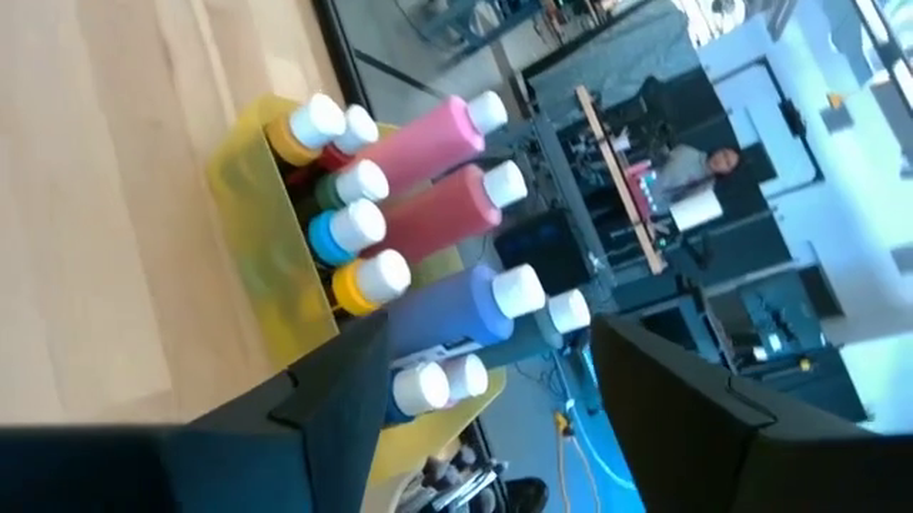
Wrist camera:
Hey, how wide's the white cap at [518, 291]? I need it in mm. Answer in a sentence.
The width of the white cap at [518, 291] is 29 millimeters.
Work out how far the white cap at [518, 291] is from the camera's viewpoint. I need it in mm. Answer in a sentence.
In camera coordinates, the white cap at [518, 291] has a depth of 274 millimeters.
